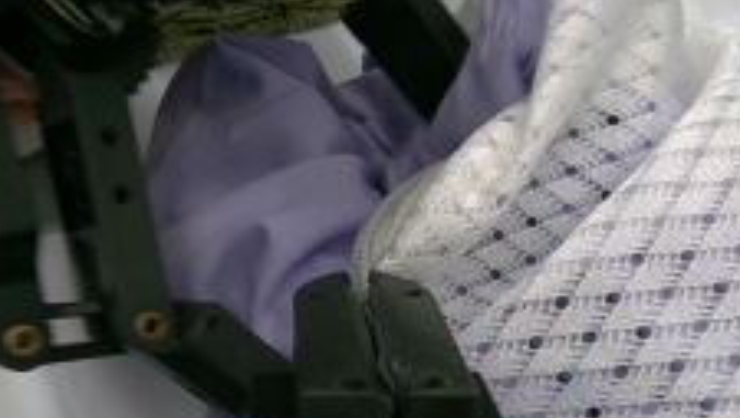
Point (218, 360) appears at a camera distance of thirteen centimetres.
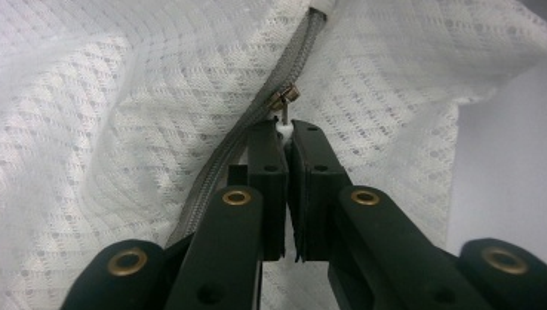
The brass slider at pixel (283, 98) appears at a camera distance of ten centimetres.
